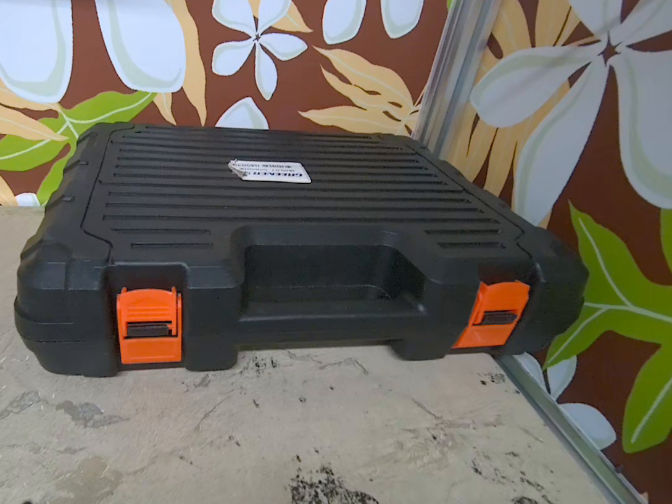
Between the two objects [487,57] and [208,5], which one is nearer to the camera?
[208,5]

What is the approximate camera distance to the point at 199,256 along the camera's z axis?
0.746ft

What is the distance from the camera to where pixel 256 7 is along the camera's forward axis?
41.9 centimetres

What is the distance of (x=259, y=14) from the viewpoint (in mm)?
423

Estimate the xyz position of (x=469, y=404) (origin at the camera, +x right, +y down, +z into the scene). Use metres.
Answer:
(0.084, 0.095, 0.297)

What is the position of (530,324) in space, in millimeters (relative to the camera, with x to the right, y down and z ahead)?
(125, 48, 318)

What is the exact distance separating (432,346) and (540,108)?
241 mm

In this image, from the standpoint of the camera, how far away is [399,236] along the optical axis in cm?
30.4

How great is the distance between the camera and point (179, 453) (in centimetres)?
20.7

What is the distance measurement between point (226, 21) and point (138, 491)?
39.5 cm

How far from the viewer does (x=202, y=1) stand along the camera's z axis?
1.305ft

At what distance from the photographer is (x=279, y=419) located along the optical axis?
0.802 feet

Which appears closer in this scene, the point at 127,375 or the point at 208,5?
the point at 127,375

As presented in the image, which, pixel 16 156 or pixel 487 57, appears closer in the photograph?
pixel 16 156

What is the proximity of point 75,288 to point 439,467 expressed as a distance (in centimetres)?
22.3

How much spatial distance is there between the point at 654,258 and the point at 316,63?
32.5 cm

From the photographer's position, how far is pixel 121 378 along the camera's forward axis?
23.5 centimetres

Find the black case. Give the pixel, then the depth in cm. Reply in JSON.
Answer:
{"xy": [286, 235], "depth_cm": 27.2}
